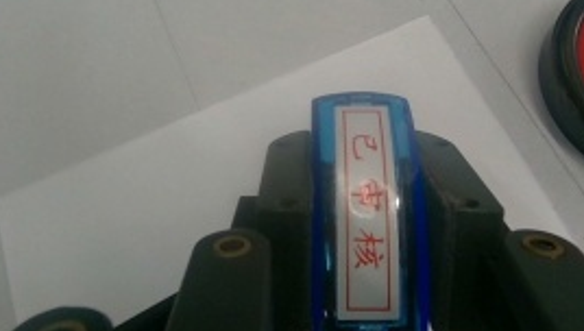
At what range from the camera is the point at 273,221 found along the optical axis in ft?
0.25

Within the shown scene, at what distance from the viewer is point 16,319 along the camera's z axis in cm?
13.5

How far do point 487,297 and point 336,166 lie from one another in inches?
1.26

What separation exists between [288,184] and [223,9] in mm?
101

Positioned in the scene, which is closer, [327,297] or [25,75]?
[327,297]

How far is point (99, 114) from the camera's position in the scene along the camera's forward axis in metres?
0.15

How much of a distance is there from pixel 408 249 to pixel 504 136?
0.08m

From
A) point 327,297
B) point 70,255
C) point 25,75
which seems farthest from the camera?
point 25,75

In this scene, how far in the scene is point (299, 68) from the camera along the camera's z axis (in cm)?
15.3

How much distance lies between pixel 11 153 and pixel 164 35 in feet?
0.20

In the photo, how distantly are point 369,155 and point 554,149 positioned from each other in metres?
0.08

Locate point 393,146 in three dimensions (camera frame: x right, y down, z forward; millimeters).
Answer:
(18, -3, 84)

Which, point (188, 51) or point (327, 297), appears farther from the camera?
point (188, 51)

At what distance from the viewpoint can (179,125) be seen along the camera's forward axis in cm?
15.0

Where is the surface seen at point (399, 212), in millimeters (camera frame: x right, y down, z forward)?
(18, 8, 80)

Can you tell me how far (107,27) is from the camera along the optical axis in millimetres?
164

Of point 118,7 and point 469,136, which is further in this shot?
point 118,7

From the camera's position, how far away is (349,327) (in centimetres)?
8.0

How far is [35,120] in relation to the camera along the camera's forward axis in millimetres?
154

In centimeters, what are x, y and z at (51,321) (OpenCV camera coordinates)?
(-3.0, 1.9, 6.1)

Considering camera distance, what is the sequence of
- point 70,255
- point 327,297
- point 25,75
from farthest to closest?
point 25,75 → point 70,255 → point 327,297

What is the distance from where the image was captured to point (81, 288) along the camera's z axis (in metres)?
0.14

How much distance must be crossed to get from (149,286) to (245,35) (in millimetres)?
84
